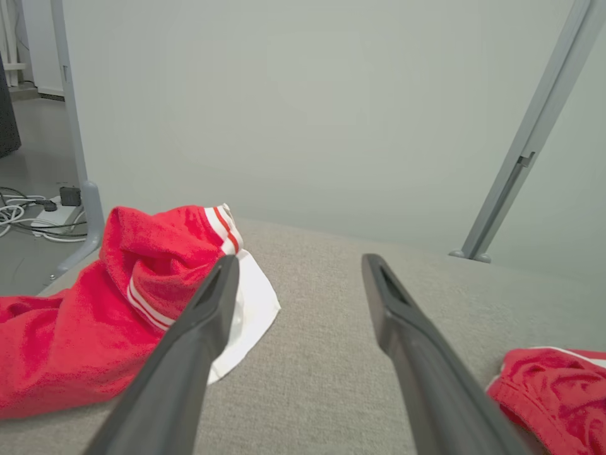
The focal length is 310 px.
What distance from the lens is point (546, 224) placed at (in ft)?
2.387

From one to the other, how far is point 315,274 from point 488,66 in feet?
1.851

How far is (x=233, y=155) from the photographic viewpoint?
2.397 ft

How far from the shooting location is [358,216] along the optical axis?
763mm

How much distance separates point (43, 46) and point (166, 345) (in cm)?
320.1

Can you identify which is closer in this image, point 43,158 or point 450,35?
point 450,35

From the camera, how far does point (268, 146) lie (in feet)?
2.340

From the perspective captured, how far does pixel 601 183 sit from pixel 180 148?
3.196 ft

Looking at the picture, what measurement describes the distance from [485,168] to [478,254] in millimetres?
230

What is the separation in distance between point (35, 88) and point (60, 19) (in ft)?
7.906

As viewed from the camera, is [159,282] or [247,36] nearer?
[159,282]

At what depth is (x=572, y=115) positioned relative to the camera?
2.045ft

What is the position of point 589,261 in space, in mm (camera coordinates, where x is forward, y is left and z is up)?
(751, -737, -86)

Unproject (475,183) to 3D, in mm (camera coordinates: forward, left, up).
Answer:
(699, -393, 100)

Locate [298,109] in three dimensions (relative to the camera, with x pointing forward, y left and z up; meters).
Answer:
(0.673, 0.010, 0.252)

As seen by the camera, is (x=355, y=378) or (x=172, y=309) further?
(x=355, y=378)

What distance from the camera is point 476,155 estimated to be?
672 mm

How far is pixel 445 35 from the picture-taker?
0.585 metres

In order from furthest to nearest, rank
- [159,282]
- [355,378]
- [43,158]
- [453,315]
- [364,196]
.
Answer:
[43,158]
[364,196]
[453,315]
[355,378]
[159,282]

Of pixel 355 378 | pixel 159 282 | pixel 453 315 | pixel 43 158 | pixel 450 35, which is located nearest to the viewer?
pixel 159 282

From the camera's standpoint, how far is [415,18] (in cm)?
57.9

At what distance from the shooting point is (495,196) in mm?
708

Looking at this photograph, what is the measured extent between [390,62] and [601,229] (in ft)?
2.135
